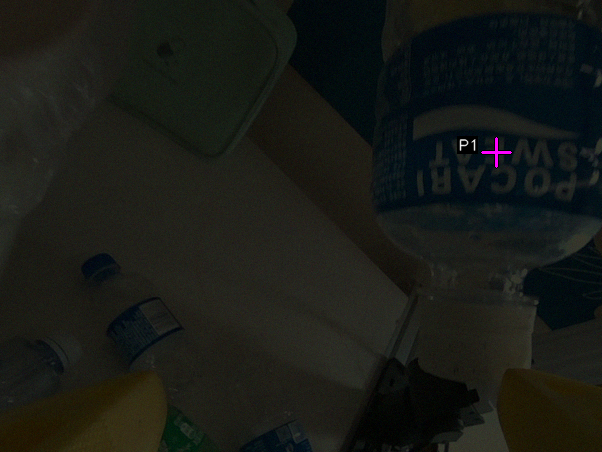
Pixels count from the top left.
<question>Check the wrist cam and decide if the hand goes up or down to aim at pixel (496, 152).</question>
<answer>up</answer>
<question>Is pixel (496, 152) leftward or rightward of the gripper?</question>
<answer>right</answer>
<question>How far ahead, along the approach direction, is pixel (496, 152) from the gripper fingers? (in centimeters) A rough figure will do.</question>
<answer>3</answer>
